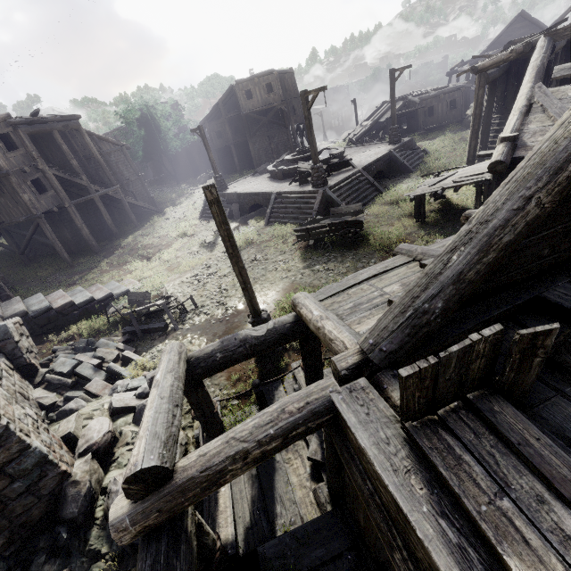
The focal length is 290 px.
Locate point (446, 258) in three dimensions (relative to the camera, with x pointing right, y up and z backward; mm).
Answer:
(1474, 249, -2613)

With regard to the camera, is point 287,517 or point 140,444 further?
point 287,517

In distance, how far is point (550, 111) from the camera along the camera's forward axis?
9.23m

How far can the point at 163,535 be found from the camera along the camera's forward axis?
2.69m

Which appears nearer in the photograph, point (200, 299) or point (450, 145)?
point (200, 299)

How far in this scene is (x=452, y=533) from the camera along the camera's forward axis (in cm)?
167

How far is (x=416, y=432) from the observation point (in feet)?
6.78

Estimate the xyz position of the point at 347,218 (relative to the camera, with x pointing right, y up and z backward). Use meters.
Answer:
(2.92, 3.17, -13.44)

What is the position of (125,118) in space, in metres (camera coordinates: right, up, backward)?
(-20.05, 20.95, -35.75)

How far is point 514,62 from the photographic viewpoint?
15.0 metres

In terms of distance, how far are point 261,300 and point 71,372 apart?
6.30 m

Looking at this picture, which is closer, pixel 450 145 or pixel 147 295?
pixel 147 295

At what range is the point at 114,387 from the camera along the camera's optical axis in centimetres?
798

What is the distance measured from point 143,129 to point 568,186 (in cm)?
4502

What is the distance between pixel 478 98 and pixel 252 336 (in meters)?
15.9

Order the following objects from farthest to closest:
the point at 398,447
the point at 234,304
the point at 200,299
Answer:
1. the point at 200,299
2. the point at 234,304
3. the point at 398,447

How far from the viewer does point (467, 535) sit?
5.41 feet

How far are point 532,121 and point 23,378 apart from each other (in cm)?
1771

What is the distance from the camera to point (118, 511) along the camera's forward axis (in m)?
2.56

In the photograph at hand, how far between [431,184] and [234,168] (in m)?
33.9

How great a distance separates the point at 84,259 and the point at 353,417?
24.9 m

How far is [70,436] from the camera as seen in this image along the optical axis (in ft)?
19.9

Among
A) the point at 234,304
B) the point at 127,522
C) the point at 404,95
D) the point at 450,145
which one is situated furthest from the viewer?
the point at 404,95
